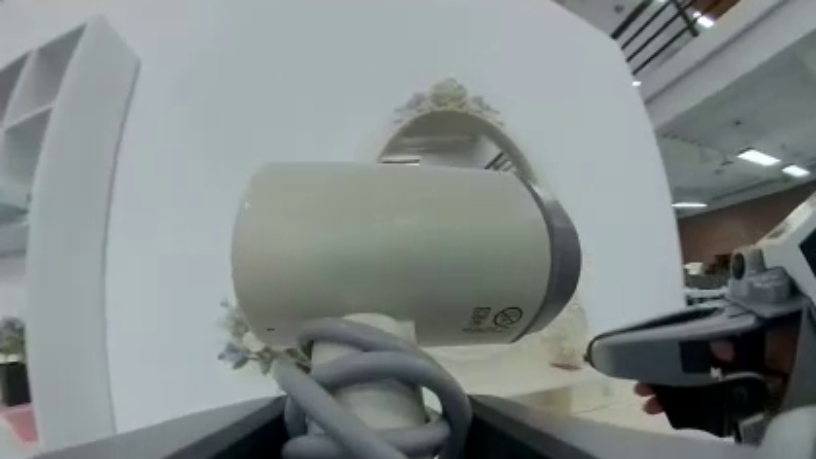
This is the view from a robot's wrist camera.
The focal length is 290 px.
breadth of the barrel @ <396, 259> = 2.3 inches
